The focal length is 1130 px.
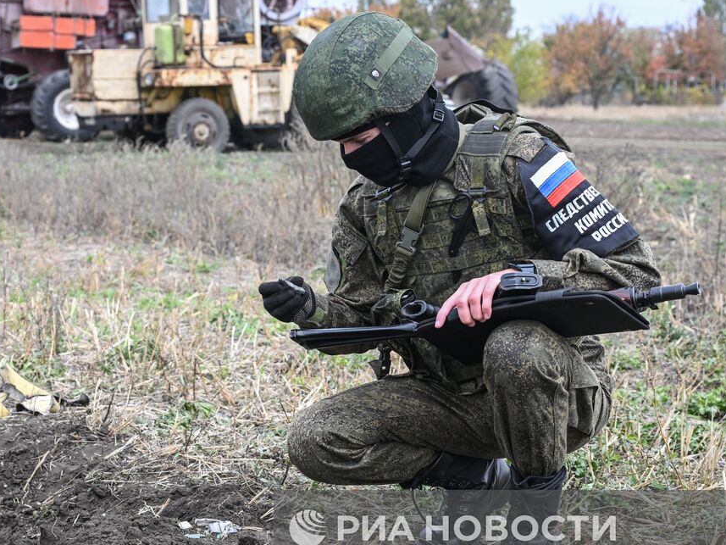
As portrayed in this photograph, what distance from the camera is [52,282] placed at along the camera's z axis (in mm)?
5885

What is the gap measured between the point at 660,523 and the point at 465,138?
48.0 inches

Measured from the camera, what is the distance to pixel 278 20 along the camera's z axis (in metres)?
16.1

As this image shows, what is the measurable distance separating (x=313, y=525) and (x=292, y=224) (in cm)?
427

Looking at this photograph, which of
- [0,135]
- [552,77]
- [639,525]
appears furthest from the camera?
[552,77]

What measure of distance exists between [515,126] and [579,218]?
1.03 feet

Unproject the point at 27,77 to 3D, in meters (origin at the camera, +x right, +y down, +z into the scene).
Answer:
(-5.60, -3.26, 18.58)

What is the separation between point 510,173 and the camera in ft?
9.36

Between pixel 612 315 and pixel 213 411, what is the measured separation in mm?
1818

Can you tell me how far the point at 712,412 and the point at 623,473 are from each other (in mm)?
745

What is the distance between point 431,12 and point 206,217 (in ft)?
116

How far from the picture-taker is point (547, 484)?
2.88 meters

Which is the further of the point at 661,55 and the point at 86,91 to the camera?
the point at 661,55

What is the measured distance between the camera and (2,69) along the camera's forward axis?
63.4ft

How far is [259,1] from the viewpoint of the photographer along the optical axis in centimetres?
1525

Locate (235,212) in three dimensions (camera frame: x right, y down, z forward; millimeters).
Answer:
(-880, -415, 7763)

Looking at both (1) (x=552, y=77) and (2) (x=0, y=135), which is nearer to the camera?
(2) (x=0, y=135)

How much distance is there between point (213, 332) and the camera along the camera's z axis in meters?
4.91

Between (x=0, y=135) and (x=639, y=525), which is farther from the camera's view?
(x=0, y=135)

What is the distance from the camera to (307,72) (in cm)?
277

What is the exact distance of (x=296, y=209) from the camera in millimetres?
7602

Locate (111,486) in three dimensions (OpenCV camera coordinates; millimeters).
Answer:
(-771, 656, 3425)

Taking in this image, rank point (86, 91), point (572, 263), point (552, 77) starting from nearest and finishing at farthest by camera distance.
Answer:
point (572, 263) → point (86, 91) → point (552, 77)
